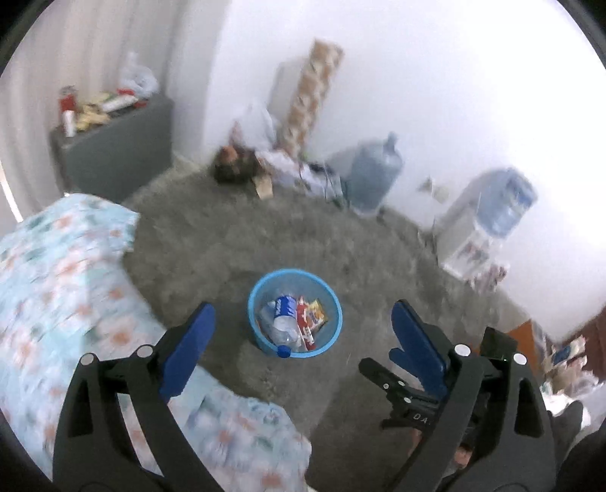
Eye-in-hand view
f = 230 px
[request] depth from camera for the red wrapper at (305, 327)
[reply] 23.8 in
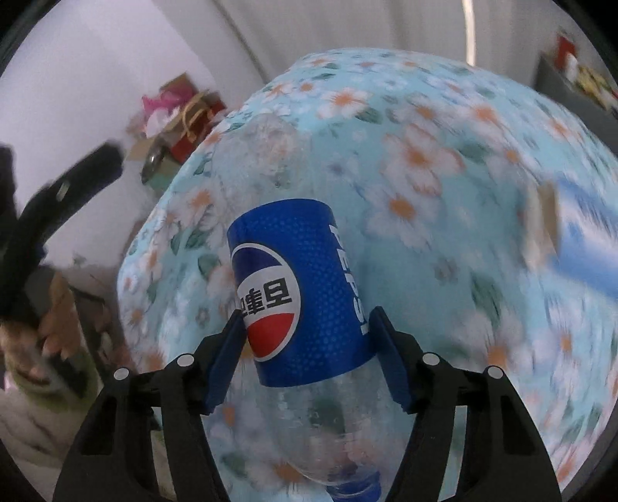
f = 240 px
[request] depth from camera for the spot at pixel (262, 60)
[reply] 36.8 in
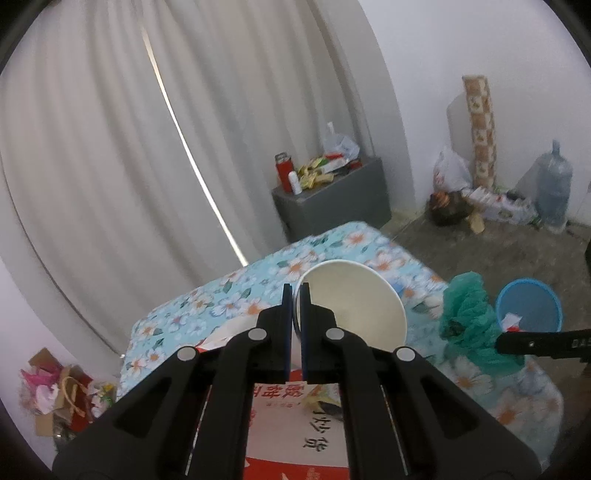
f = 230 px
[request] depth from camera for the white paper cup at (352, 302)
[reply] 5.6 in
